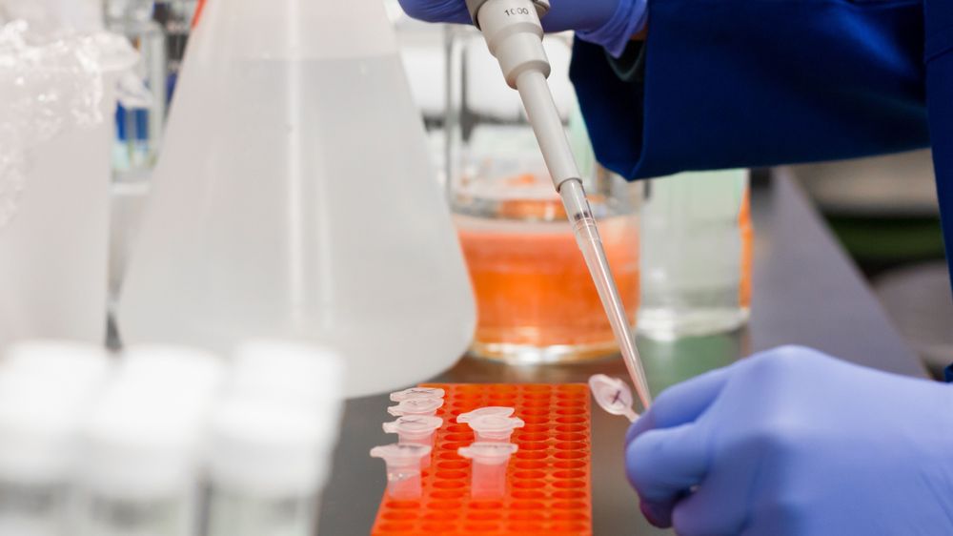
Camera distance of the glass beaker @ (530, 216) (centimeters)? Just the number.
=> 68.7
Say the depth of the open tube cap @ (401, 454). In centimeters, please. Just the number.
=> 47.2
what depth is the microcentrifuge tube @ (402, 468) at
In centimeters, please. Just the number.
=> 47.2
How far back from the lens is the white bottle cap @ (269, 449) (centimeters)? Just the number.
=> 36.1
